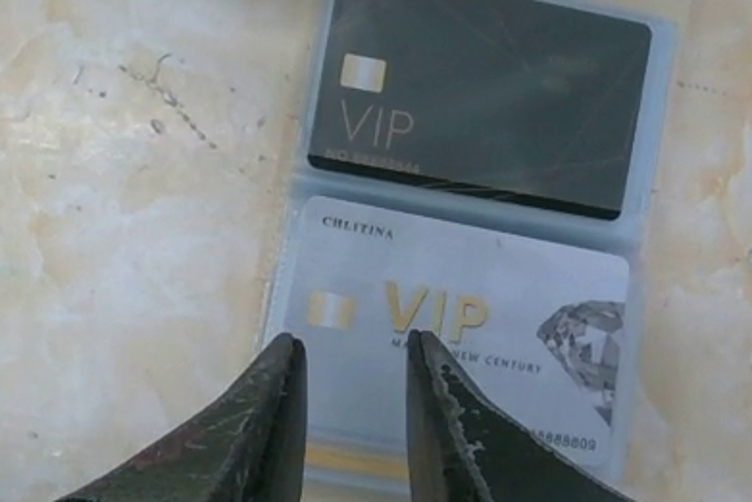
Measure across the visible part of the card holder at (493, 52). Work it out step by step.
True size ~ 9.8 cm
Edges: (287, 194), (641, 244)
Size in the image = sqrt((641 - 287)**2 + (244 - 194)**2) = 358 px
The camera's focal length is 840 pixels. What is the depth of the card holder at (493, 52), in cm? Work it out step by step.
Distance from the camera = focal length * true size / size in the image = 840 * 9.8 / 358 = 23.0 cm
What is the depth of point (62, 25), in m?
0.22
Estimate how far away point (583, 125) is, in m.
0.22
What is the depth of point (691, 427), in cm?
23.5
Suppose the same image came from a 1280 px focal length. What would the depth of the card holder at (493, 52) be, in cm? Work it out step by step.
Distance from the camera = focal length * true size / size in the image = 1280 * 9.8 / 358 = 35.0 cm
